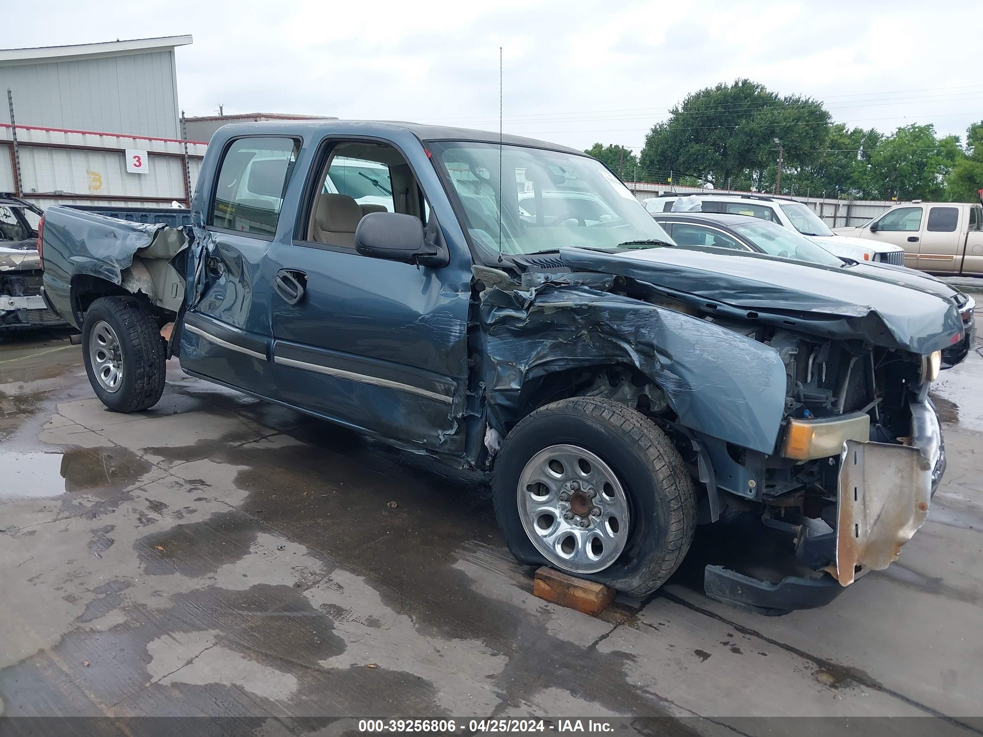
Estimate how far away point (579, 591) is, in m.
3.082
